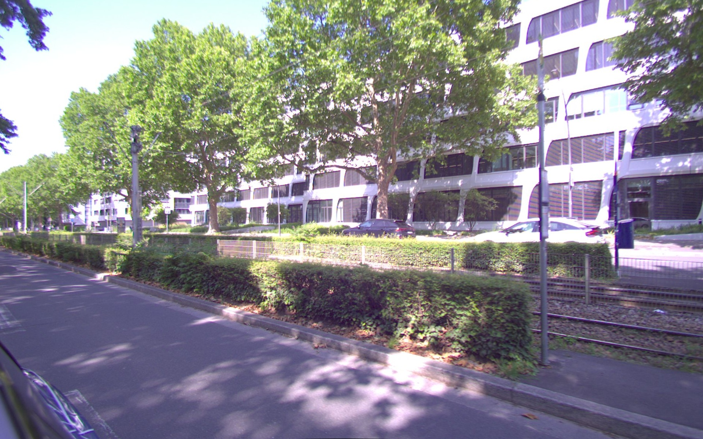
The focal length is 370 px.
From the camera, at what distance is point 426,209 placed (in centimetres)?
3306

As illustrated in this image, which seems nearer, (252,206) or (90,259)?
(90,259)

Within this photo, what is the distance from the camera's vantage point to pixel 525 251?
32.5 ft

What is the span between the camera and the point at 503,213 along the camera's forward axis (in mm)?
33289

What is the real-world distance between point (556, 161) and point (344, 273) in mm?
26556

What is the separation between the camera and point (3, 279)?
1139 cm

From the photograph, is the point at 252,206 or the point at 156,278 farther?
the point at 252,206

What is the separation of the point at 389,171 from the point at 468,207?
8133 mm

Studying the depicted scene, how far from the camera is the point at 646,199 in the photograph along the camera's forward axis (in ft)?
87.1

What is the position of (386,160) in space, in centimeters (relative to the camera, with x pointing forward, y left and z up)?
(2846, -318, 437)

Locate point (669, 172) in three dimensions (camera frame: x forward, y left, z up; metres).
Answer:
(25.48, -22.55, 3.09)

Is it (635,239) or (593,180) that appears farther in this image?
(593,180)

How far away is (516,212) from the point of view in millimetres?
32641

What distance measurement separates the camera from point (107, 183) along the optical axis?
55.2 meters

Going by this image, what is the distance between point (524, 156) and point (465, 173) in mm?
5549

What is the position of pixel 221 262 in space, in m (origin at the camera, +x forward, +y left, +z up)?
(7.25, 2.47, -0.85)

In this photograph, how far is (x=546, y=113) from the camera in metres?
3.57

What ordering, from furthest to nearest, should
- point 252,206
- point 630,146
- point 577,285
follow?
1. point 252,206
2. point 630,146
3. point 577,285

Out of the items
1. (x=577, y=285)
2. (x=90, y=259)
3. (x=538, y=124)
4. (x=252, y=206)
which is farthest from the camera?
(x=252, y=206)

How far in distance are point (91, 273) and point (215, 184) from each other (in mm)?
32389

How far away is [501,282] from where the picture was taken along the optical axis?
929cm

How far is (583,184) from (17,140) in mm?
47687

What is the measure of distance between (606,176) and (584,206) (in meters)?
2.67
